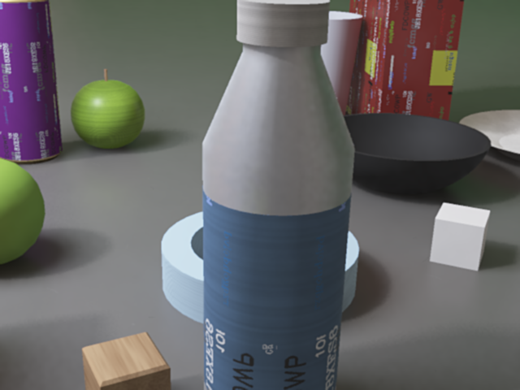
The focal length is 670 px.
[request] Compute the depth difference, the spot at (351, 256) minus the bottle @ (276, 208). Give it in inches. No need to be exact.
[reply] About 5 in.
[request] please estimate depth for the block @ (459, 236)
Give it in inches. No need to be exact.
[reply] Maybe 15 in.
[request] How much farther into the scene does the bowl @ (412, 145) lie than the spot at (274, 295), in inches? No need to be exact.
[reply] The gap is 14 in.
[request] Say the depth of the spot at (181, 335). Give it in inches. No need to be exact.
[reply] About 13 in.
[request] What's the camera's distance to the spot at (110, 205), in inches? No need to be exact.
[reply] 19 in, roughly.
